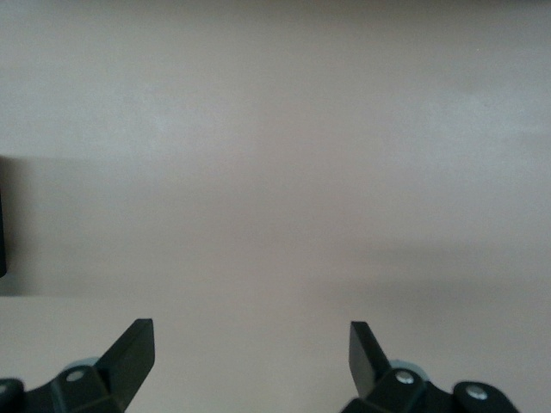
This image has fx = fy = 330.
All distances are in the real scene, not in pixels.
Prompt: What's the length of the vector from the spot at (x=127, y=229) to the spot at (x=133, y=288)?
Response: 111 mm

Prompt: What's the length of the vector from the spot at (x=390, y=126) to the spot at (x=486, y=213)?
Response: 234 mm

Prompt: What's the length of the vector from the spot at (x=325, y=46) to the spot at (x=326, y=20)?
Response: 42 mm

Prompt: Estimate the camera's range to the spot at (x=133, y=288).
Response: 611 mm

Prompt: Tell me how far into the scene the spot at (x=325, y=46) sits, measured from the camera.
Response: 560 mm

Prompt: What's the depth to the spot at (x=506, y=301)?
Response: 605 mm

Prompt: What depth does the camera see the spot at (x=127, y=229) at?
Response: 599 mm

